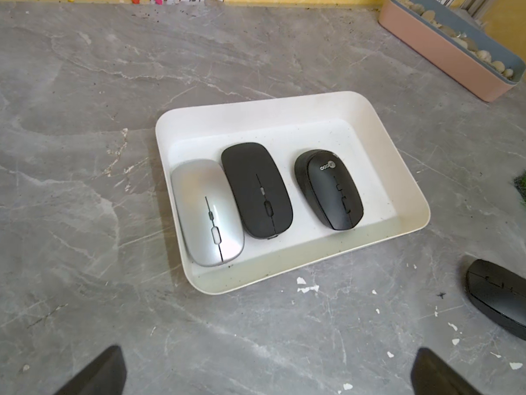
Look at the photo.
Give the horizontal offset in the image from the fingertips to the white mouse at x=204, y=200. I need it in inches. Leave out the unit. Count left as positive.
2.2
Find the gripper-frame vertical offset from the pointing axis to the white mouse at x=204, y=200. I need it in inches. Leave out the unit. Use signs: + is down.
1.7
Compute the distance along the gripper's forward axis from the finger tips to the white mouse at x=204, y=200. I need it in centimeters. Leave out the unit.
19.2
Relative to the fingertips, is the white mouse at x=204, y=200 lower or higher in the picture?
higher
